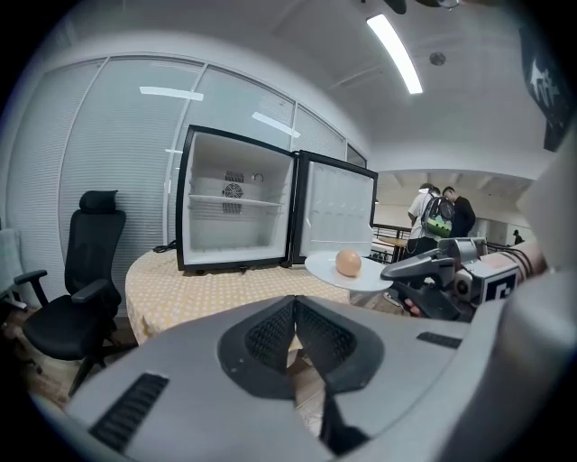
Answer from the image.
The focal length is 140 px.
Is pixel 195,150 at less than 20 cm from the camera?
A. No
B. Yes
A. No
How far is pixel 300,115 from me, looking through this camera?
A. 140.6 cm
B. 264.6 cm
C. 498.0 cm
A. 140.6 cm
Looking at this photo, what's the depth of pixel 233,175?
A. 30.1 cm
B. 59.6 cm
B. 59.6 cm
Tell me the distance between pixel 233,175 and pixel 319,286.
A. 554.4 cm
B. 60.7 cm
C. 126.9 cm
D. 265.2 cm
B. 60.7 cm
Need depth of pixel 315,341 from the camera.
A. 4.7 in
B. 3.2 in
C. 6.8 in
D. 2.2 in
B. 3.2 in
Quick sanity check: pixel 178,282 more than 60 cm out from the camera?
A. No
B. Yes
A. No
